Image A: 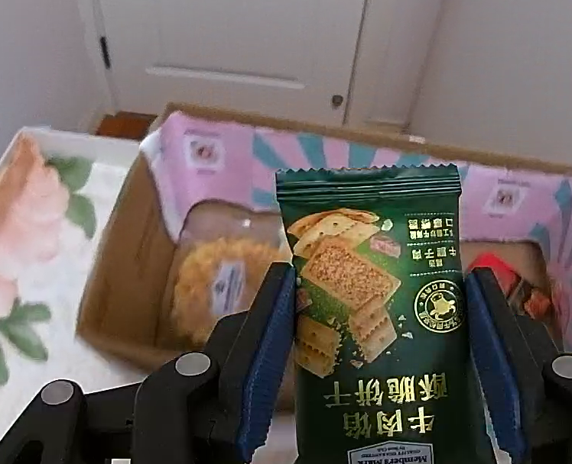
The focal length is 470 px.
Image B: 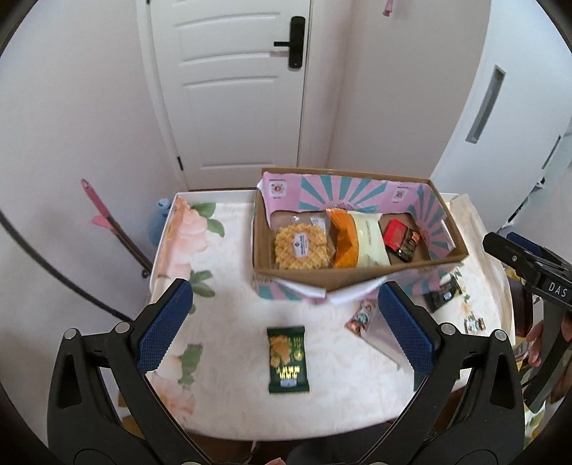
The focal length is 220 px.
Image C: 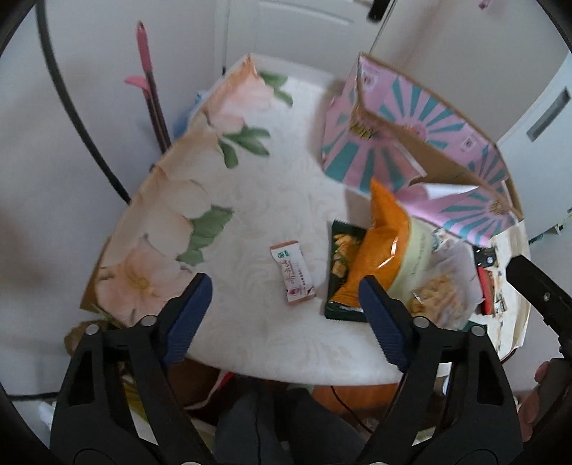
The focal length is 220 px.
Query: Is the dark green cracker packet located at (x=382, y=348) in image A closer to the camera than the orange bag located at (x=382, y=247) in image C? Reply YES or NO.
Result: YES
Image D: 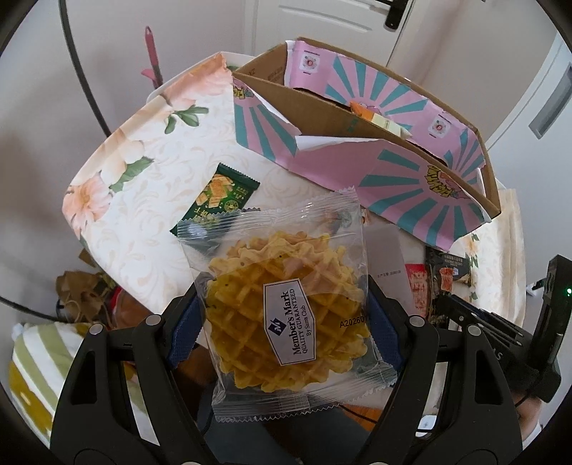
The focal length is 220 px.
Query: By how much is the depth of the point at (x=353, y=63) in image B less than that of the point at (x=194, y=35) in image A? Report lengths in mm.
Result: 432
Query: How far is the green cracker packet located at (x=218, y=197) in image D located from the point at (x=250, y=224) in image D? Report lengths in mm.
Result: 105
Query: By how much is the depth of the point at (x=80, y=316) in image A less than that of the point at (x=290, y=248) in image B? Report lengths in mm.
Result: 103
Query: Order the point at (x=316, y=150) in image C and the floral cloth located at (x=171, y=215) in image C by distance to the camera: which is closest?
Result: floral cloth located at (x=171, y=215) in image C
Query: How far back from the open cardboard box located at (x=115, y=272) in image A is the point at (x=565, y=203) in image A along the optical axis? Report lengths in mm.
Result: 57
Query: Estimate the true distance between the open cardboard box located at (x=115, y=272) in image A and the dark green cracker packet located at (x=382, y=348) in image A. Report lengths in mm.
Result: 189
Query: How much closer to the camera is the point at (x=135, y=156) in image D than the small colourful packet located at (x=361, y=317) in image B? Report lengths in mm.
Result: 45
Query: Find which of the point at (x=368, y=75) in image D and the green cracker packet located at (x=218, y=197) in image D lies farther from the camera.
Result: point at (x=368, y=75) in image D
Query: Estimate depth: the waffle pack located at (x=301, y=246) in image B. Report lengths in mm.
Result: 326
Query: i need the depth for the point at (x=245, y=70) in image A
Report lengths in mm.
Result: 1282
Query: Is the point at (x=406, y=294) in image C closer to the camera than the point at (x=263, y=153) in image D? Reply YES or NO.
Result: YES
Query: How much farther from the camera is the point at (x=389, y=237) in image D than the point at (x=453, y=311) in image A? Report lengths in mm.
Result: 89
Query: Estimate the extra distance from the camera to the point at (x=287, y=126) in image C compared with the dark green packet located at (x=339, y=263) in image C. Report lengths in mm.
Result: 77
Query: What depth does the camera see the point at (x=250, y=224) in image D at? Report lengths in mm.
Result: 128
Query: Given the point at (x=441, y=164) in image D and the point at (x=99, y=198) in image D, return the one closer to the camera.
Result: point at (x=441, y=164) in image D
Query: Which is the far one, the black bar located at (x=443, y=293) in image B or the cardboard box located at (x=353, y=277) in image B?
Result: black bar
